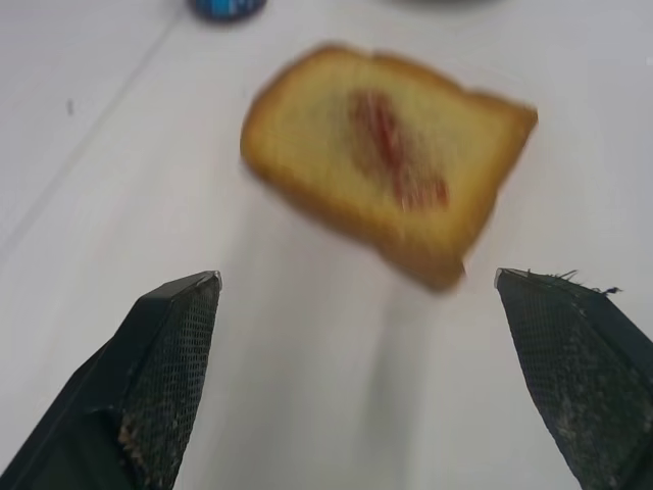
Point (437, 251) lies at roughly 17.7 cm from the camera.
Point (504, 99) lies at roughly 21.2 cm from the camera.
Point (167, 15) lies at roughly 27.8 cm from the camera.
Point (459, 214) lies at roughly 18.4 cm from the camera.
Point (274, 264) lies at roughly 19.9 cm from the camera.
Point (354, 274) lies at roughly 19.7 cm from the camera.
